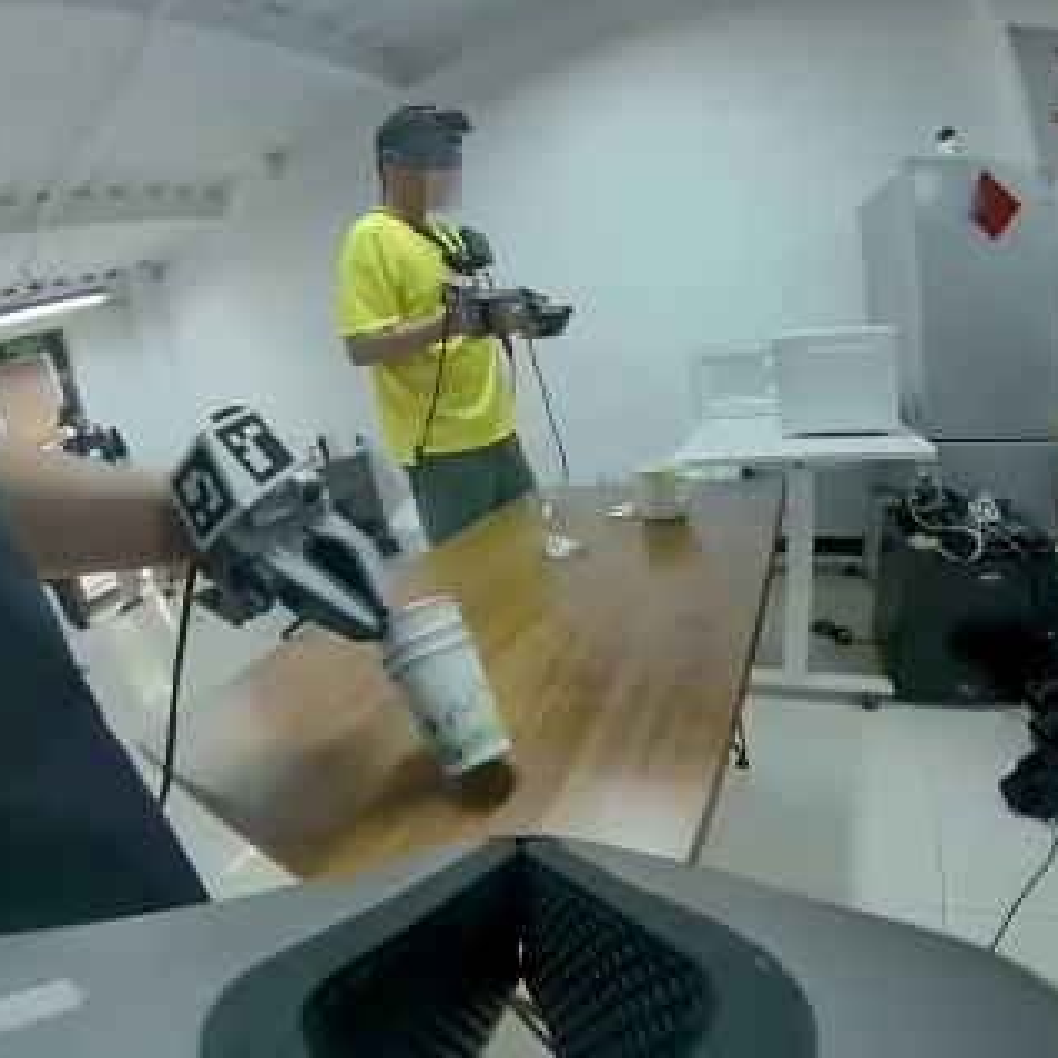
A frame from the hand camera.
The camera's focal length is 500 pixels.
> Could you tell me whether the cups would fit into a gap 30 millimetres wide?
No
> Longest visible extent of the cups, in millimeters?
About 129 millimetres
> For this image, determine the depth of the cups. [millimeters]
About 355 millimetres
